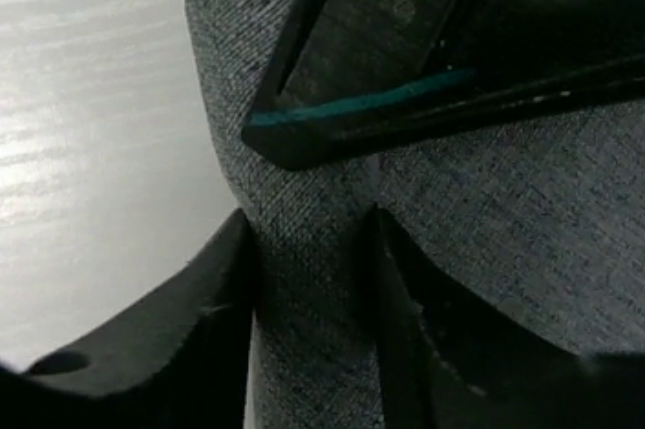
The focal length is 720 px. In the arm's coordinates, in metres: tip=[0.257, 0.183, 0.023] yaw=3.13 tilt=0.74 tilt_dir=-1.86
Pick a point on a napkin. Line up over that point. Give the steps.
Napkin: at (596, 216)
Spot straight below the gripper: (308, 213)
Offset right in the image ≈ 0.073 m
Offset up in the image ≈ -0.009 m
Image right, in the arm's axes = (cos(yaw), sin(yaw)) = (cos(3.13), sin(3.13)) = (-1.000, 0.012)
Image up, in the arm's axes = (-sin(yaw), cos(yaw)) = (-0.012, -1.000)
Move = offset right × image right + offset up × image up = 0.073 × (-1.000, 0.012) + (-0.009) × (-0.012, -1.000) = (-0.073, 0.010) m
Goal = tip + move = (0.257, 0.183) + (-0.073, 0.010) = (0.184, 0.193) m
Length of the move = √((-0.073)² + 0.010²) = 0.074 m
Lined up before the move (within 0.02 m)? 0.074 ≥ 0.02, so no
